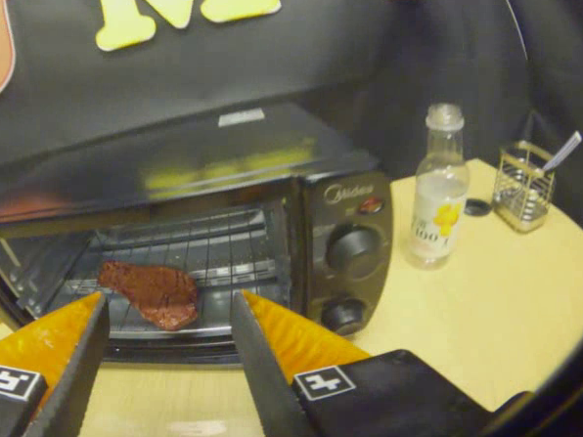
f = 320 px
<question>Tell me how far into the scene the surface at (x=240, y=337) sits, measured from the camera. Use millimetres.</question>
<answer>The z-distance from the camera to the surface at (x=240, y=337) is 133 mm.</answer>
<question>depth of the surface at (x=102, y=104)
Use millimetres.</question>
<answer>The camera is separated from the surface at (x=102, y=104) by 440 mm.</answer>
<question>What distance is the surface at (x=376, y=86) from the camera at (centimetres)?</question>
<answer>The range from the camera to the surface at (x=376, y=86) is 56.3 cm.</answer>
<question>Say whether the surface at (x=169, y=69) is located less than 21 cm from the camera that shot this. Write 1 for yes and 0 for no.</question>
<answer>0</answer>
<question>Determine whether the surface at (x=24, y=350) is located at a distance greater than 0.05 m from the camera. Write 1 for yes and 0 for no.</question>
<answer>1</answer>
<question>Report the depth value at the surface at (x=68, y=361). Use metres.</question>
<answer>From where the picture was taken, the surface at (x=68, y=361) is about 0.076 m away.</answer>
